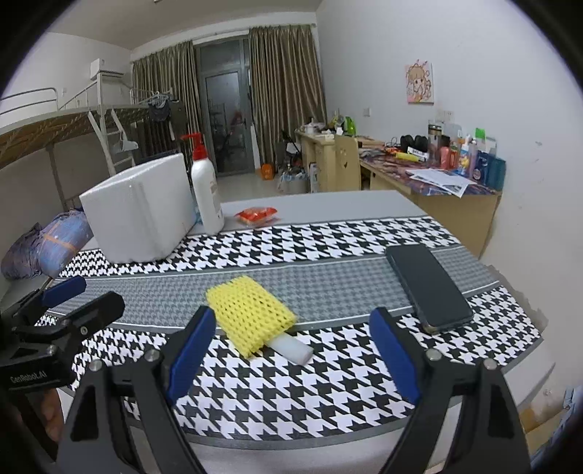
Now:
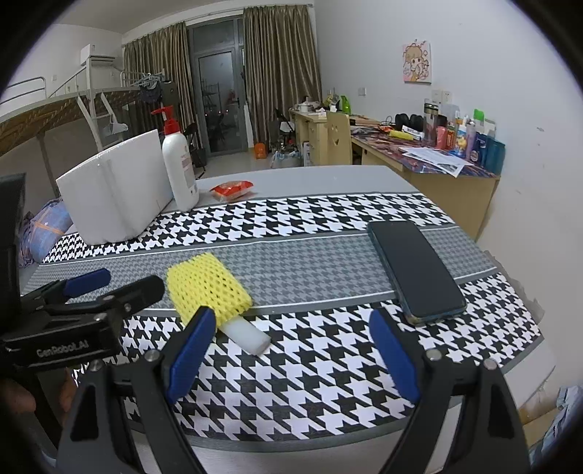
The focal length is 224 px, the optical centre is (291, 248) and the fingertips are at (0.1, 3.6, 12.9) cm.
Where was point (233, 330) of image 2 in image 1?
[279, 345]
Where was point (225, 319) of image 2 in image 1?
[273, 335]
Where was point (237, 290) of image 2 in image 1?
[281, 310]
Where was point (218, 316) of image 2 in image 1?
[266, 332]
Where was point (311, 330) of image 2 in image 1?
[346, 342]
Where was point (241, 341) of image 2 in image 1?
[286, 354]
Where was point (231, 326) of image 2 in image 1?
[278, 341]
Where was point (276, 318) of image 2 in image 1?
[315, 333]
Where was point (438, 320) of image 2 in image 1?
[450, 329]
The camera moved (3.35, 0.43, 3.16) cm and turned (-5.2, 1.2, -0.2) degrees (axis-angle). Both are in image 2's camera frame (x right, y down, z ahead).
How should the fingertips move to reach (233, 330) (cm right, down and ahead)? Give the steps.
Same point in image 1: (279, 345)
Lens distortion: too large to triangulate
Estimated depth ≈ 17.3 cm
Right of the camera ≈ -4.9 cm
Down from the camera ≈ 6.9 cm
From the fingertips = (right, down, depth) - fingertips = (-4.9, 6.9, 17.3) - (0.1, 3.6, 12.9) = (-5.0, 3.3, 4.4) cm
Between the fingers? no
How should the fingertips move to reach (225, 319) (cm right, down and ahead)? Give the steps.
Same point in image 1: (273, 335)
Lens distortion: small
Corrected for the turn = (273, 335) rotated by (5.2, -1.2, 0.2) degrees = (269, 312)
Disparity in x = 269 - 225 = 44 px
Pixels from centre = 269 - 291 = -22 px
Depth = (focal length · move right - pixels from centre · move ahead) / disparity = (224 · 3.35 - (-22) · 3.16) / 44 = (750.4 - (-69.52)) / 44 = 819.92 / 44 = 18.6 cm
Right of the camera ≈ -5.9 cm
Down from the camera ≈ 6.3 cm
From the fingertips = (right, down, depth) - fingertips = (-5.9, 6.3, 18.6) - (0.1, 3.6, 12.9) = (-6.0, 2.7, 5.7) cm
Between the fingers? no
